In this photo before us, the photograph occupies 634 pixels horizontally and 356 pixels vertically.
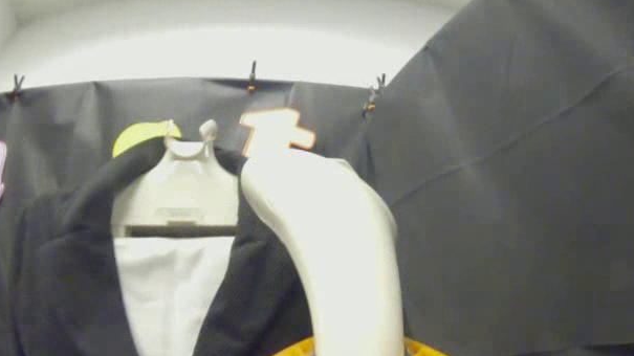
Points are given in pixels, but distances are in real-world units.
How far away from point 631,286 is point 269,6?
154.9 cm

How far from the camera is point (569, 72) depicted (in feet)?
1.085

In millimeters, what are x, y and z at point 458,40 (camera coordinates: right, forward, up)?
(256, 554, 310)

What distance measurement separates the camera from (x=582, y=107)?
0.316 metres

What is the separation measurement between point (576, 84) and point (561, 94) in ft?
0.100

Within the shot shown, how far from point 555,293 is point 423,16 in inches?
64.25

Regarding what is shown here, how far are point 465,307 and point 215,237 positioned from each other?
41.5 centimetres

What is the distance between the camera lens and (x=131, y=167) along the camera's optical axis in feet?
0.980

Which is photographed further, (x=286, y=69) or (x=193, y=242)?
(x=286, y=69)

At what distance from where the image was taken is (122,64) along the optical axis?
32.63 inches

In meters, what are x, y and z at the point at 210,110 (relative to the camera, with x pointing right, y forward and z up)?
(-0.283, 0.838, 0.204)

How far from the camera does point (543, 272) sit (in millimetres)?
350

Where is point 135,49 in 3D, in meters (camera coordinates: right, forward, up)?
(-0.679, 1.013, 0.543)

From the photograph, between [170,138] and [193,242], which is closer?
[193,242]

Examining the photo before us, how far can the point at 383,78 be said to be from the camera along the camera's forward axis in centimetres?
101.3

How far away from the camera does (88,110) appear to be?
73.0 cm

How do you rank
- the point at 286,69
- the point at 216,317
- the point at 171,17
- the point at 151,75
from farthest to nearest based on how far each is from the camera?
the point at 171,17 > the point at 286,69 > the point at 151,75 > the point at 216,317

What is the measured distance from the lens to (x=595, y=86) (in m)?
0.293

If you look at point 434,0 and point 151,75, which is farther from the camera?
point 434,0

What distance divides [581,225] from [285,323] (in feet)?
1.163

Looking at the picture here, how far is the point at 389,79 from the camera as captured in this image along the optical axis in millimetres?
1059

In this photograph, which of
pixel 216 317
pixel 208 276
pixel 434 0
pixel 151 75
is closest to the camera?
pixel 216 317

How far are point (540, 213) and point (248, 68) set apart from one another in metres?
0.859
